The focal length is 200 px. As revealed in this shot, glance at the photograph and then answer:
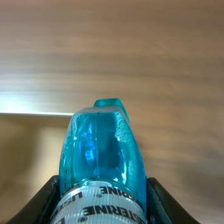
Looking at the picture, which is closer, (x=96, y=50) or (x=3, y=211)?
(x=3, y=211)

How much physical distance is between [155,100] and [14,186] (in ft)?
1.02

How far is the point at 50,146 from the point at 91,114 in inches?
12.76

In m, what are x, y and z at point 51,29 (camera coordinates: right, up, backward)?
(-0.140, 0.192, -0.466)

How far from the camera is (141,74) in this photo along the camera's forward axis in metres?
0.41

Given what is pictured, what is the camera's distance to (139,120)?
0.38 meters

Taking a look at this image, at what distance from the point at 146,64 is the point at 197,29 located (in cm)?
13.1

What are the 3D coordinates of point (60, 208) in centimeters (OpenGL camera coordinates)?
(-1.7, -3.2, -6.7)

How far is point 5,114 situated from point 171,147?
28.4 centimetres

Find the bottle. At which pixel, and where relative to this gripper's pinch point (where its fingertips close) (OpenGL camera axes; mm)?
(100, 149), offset (-3, 20, 15)

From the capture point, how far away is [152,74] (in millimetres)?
404

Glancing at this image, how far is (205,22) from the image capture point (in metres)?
0.42

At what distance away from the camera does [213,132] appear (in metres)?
0.36

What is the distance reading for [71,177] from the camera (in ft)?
0.26

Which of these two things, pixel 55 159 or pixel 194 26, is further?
pixel 194 26

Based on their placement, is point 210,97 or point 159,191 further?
point 210,97

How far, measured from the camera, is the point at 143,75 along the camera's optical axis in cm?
40.6

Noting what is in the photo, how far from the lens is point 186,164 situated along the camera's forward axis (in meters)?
0.35
